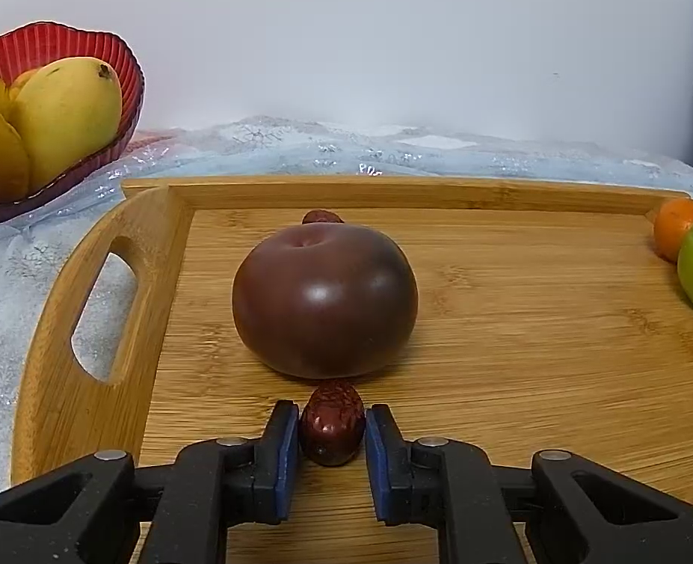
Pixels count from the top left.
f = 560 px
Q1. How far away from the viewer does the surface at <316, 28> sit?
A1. Estimated at 22.2 inches.

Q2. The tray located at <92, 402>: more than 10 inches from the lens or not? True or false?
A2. False

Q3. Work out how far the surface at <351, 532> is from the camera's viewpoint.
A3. Around 5.8 inches.

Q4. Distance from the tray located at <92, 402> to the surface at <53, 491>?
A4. It comes to 3.4 inches.

